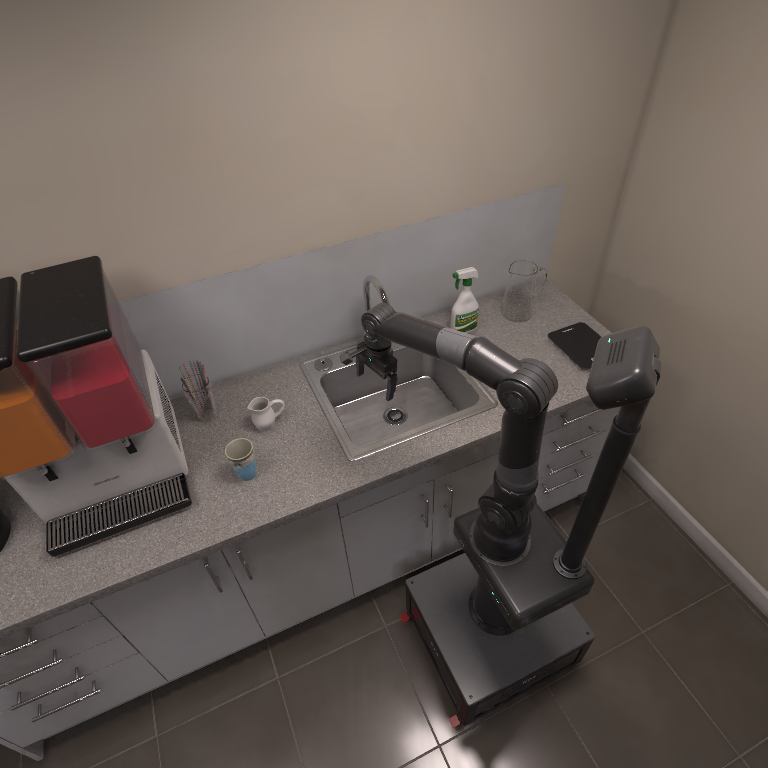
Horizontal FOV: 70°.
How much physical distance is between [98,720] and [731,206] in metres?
2.843

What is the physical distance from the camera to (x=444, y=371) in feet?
6.688

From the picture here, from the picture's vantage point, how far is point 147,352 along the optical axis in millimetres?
1648

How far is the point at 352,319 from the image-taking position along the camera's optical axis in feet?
6.559

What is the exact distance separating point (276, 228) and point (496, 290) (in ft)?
3.192

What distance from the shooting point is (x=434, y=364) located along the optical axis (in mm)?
2101

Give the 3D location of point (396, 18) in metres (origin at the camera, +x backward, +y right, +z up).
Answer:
(-1.417, 0.032, 0.950)

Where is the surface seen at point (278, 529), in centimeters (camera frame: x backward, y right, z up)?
(-163.5, -31.6, -43.6)

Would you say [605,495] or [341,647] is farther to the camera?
[341,647]

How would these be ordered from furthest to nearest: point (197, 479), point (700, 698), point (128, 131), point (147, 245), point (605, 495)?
point (700, 698) → point (197, 479) → point (147, 245) → point (128, 131) → point (605, 495)

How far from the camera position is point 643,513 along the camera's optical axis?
251.6 cm

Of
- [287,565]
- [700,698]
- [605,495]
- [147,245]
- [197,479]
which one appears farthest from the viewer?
[700,698]

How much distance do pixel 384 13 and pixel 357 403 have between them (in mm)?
1230

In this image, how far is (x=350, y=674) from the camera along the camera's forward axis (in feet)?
6.824

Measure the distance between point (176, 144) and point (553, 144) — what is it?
123.4cm

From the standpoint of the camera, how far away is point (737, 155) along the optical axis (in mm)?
1696

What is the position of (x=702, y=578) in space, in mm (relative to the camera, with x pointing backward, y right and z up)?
(-2286, 1336, -816)

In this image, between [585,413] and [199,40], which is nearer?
[199,40]

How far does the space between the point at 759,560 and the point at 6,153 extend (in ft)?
9.088

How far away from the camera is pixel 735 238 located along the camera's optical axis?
5.872 ft

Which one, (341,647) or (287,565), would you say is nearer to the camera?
(287,565)

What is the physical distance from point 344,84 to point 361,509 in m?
1.246

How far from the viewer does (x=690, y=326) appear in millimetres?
2069
